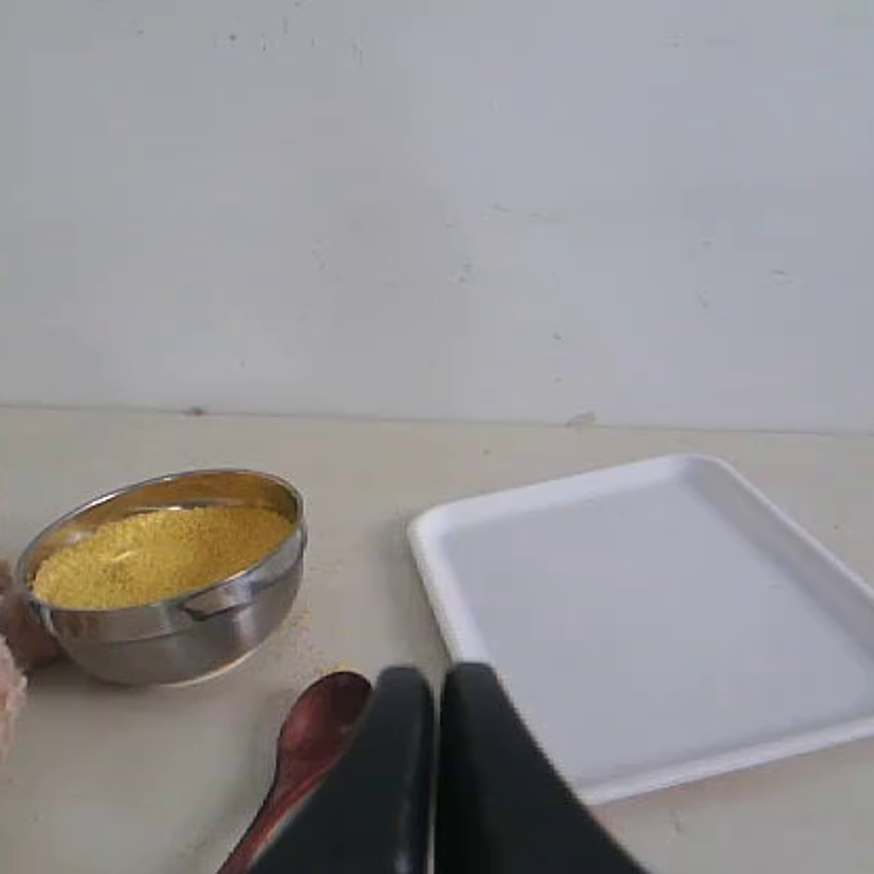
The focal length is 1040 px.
fingertip move to the spoon near column 302, row 746: 6 cm to the left, 20 cm down and 28 cm forward
the tray near column 679, row 611 lateral displacement: 12 cm to the right
tool tip to the tray near column 679, row 611 along axis: 35 cm
